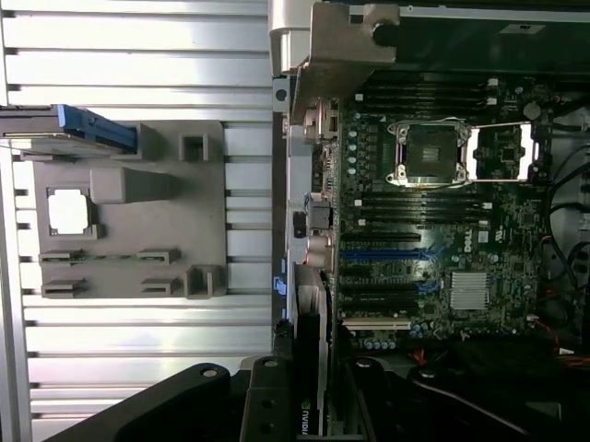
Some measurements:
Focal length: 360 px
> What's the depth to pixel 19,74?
16.2 in
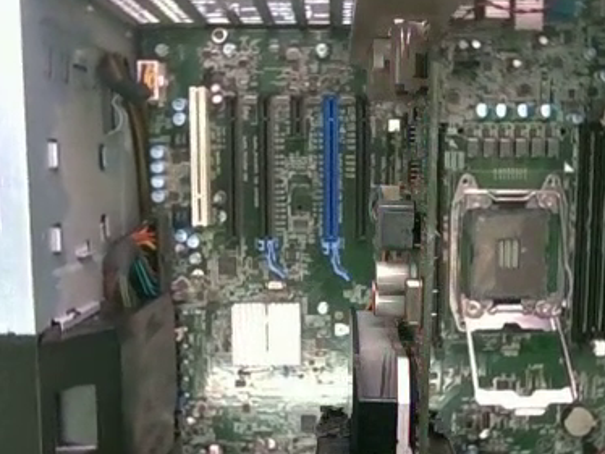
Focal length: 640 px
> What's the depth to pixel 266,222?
16.2 in
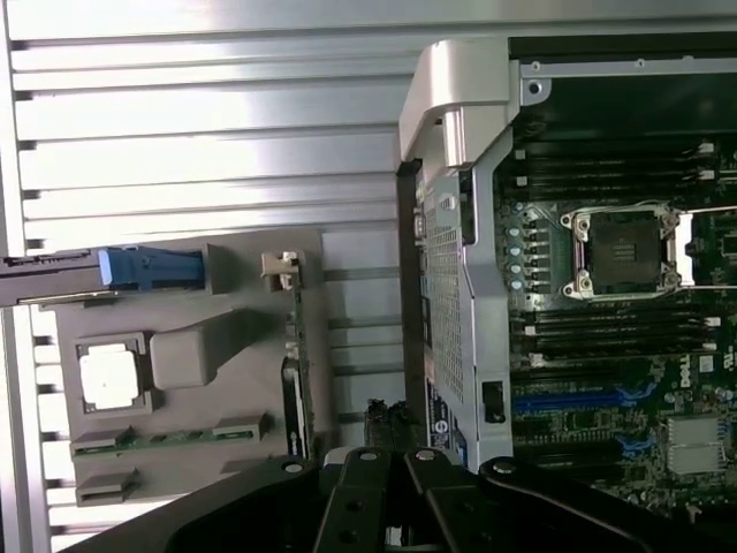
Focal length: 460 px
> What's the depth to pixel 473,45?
8.1 in
